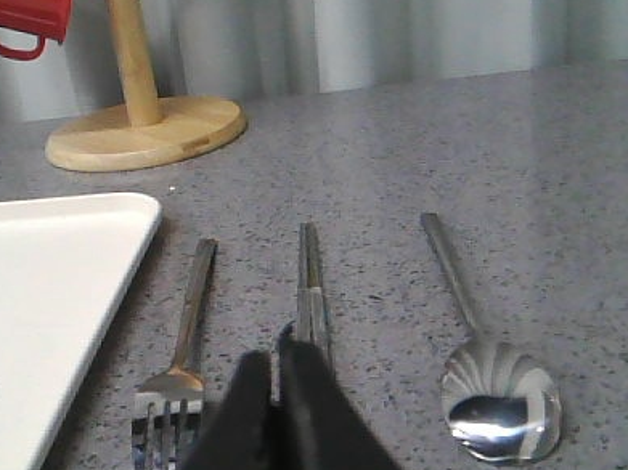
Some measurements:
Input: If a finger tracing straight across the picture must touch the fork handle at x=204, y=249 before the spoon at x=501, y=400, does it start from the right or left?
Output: left
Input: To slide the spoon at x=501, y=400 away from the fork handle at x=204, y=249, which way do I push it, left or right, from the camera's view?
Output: right
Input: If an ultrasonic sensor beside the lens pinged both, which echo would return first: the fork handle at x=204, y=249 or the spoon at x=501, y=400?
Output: the spoon
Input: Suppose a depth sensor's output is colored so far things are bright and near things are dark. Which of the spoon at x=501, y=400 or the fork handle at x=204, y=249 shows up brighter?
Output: the fork handle
